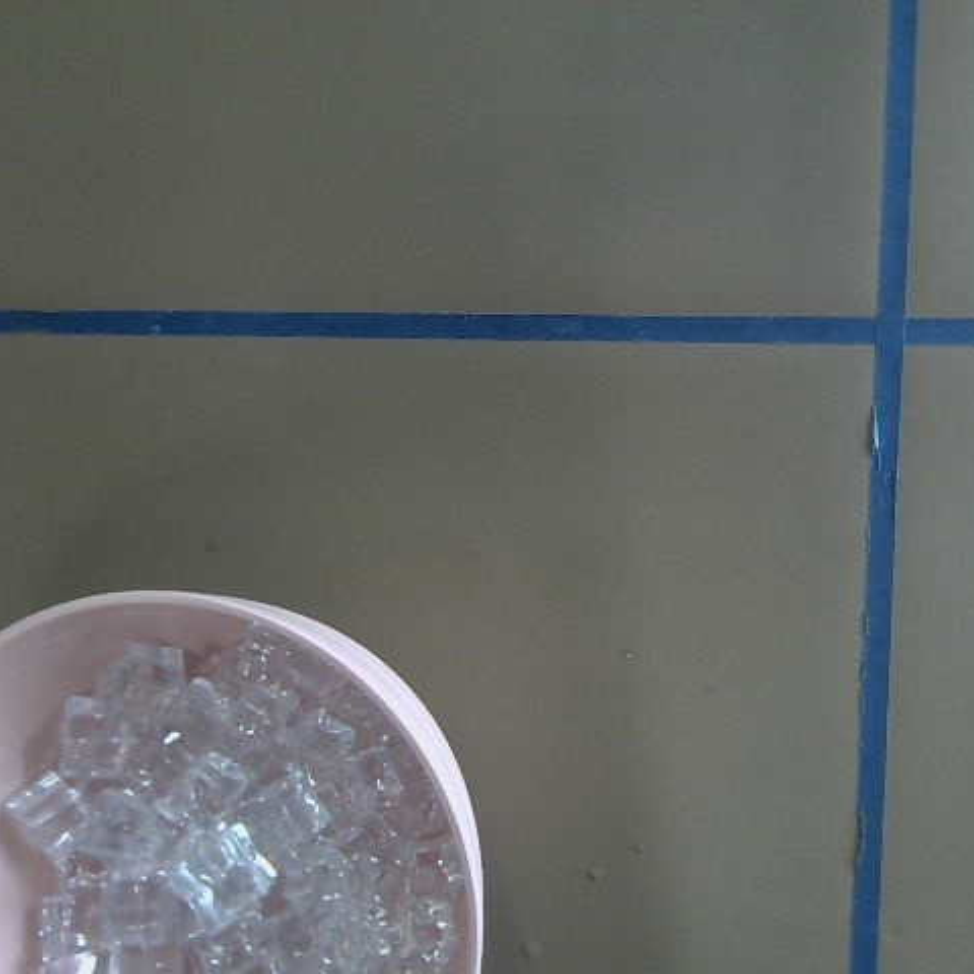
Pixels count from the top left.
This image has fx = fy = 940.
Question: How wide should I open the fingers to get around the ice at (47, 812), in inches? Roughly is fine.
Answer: 1 in.

